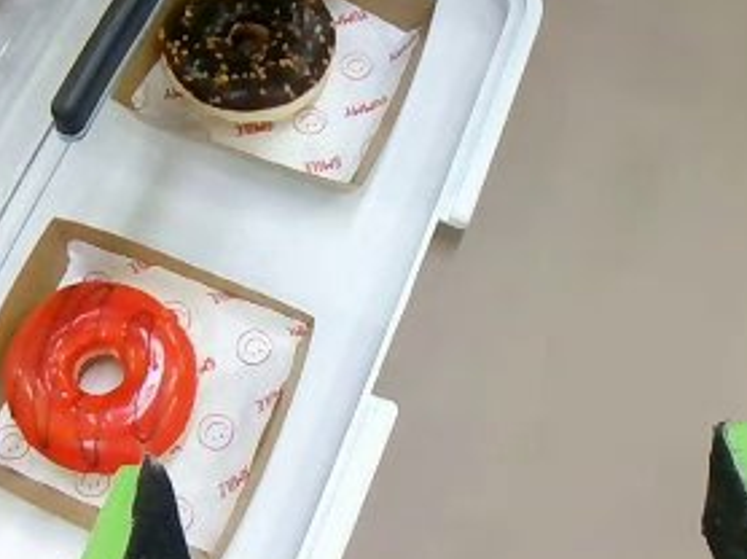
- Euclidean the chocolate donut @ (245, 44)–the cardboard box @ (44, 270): 16 centimetres
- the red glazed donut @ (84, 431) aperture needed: 9 centimetres
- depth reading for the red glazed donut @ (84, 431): 42 centimetres
